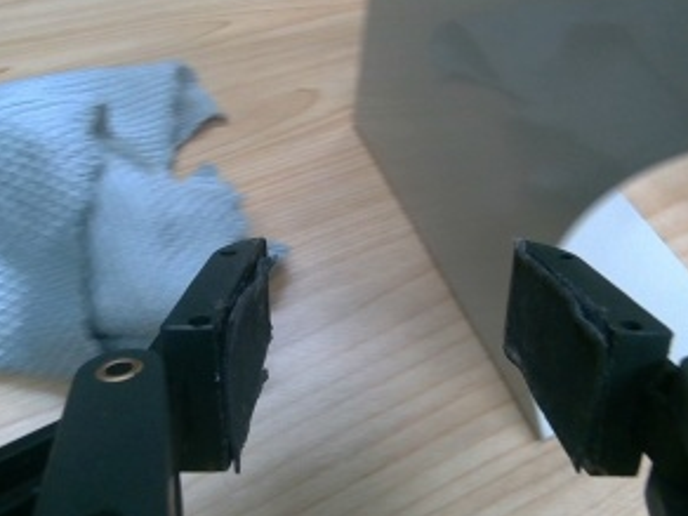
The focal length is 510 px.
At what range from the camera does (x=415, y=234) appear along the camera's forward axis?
182mm

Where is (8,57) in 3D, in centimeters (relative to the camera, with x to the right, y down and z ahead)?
(-14.5, -8.6, 21.7)

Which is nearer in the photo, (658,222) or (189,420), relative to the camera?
(189,420)

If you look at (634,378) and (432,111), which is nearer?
(634,378)

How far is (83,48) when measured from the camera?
22.4 centimetres

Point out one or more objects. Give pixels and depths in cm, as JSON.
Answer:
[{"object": "crumpled grey cloth", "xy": [17, 239], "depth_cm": 13.2}]

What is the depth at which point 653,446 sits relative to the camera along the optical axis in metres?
0.07

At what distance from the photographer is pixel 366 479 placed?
0.14m

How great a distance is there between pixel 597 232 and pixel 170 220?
150mm

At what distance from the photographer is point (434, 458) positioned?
0.457 feet

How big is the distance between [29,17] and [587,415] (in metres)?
0.28

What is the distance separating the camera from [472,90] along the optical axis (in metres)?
0.13

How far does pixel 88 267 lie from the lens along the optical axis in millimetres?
131

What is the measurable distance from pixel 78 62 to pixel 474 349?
0.20m

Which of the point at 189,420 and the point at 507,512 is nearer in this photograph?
the point at 189,420

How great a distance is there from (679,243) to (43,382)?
217mm

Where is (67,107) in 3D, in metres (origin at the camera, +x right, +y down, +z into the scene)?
(-0.077, -0.042, 0.140)

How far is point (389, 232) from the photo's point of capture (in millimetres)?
181
